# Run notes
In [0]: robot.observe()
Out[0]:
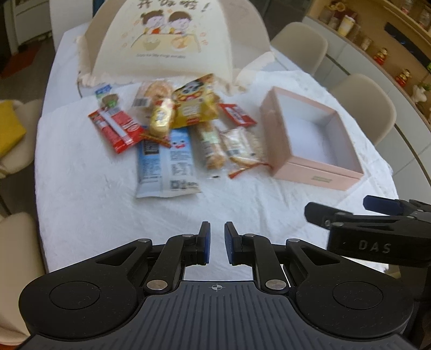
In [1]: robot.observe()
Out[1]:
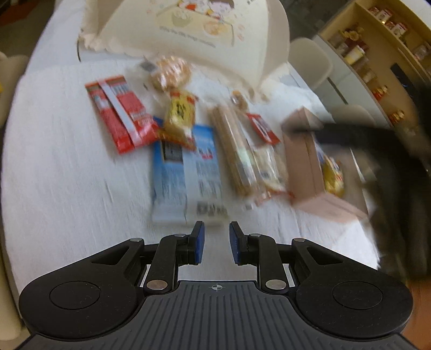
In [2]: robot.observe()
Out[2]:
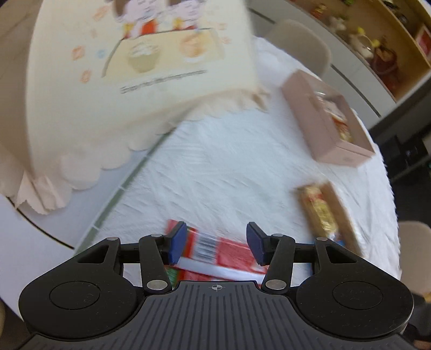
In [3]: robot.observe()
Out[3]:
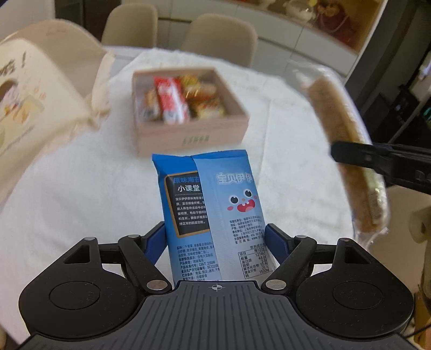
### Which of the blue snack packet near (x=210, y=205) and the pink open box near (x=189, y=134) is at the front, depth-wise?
the blue snack packet

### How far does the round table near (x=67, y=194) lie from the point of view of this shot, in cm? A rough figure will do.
approx. 27 centimeters

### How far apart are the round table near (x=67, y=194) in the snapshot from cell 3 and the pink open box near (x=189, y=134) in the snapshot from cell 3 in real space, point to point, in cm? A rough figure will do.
approx. 23 centimeters

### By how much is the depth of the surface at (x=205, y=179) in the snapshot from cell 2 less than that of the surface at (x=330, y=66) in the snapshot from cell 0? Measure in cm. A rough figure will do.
88 centimeters

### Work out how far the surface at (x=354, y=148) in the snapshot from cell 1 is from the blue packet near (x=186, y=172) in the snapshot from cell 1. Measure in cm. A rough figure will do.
approx. 18 centimeters

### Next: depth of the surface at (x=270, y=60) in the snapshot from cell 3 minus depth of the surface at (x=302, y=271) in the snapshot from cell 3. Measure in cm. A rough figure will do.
approx. 107 centimeters

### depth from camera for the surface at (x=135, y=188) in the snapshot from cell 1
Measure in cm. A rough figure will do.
approx. 21 centimeters

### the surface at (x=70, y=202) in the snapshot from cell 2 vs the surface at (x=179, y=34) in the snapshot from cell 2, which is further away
the surface at (x=179, y=34) in the snapshot from cell 2

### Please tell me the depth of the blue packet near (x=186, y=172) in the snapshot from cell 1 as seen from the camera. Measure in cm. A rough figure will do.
approx. 24 centimeters

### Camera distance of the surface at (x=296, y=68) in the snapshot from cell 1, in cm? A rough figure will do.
approx. 121 centimeters

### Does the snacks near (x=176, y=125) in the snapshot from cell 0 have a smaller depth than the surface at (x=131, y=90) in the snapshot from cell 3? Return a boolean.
true

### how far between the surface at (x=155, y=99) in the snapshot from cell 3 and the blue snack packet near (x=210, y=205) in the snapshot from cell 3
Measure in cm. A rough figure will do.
approx. 31 centimeters

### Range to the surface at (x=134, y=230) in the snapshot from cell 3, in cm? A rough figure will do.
approx. 26 centimeters

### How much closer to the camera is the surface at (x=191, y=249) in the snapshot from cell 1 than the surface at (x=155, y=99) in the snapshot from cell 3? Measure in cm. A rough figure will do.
27 centimeters

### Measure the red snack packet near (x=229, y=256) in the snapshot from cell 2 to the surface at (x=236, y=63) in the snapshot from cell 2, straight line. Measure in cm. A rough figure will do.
approx. 27 centimeters

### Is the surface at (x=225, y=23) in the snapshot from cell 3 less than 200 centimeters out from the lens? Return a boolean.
true

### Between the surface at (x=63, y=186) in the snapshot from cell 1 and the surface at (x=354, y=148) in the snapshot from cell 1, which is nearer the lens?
the surface at (x=354, y=148) in the snapshot from cell 1

